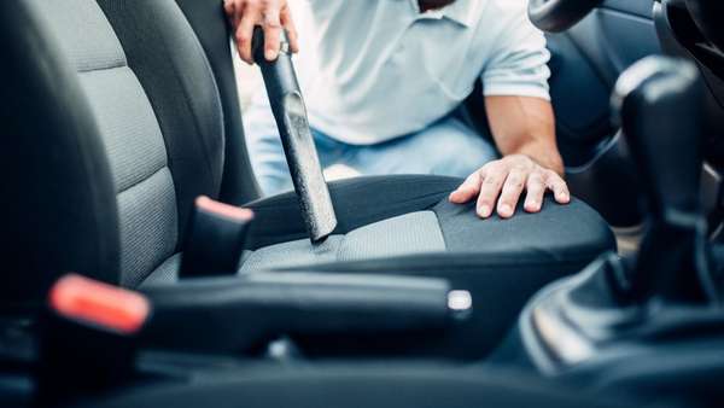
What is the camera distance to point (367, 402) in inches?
18.2

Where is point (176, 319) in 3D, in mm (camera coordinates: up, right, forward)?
(-73, -118, 502)

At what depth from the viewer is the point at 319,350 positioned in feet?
1.79

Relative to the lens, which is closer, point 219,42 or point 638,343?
point 638,343

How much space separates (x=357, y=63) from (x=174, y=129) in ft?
1.35

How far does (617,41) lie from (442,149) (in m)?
0.49

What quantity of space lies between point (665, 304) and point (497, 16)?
891 mm

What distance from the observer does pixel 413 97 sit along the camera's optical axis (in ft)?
4.37

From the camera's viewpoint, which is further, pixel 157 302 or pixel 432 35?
pixel 432 35

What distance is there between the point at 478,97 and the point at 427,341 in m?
0.86

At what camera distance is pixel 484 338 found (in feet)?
2.40

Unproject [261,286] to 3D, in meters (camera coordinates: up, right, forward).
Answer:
(-0.05, -0.06, 0.51)

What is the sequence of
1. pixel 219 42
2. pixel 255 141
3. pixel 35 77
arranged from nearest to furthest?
pixel 35 77
pixel 219 42
pixel 255 141

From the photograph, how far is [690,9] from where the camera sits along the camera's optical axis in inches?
30.9

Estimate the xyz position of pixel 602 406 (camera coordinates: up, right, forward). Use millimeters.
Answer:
(-114, 136, 448)

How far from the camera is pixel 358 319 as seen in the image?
0.50 m

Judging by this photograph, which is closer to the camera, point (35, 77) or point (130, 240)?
point (35, 77)

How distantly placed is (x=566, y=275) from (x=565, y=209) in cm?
14

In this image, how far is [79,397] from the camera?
48cm

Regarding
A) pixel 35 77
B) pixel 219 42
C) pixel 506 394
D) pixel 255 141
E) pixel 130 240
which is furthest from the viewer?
pixel 255 141

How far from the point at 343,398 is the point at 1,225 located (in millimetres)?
354

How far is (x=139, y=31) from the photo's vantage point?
1.06 metres

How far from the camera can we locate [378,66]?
1.35 meters
